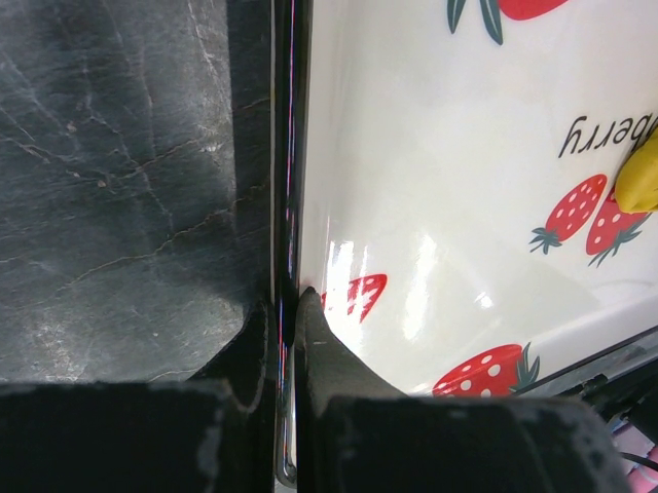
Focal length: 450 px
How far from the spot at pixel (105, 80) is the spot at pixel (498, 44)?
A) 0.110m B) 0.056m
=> A) 0.110m
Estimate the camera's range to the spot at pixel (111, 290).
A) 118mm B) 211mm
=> A) 118mm
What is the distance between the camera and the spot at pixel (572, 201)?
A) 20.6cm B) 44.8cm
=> A) 20.6cm
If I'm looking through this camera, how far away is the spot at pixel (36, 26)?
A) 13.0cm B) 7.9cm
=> B) 7.9cm
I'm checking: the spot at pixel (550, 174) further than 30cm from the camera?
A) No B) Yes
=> A) No
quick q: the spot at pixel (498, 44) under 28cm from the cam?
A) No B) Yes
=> B) Yes
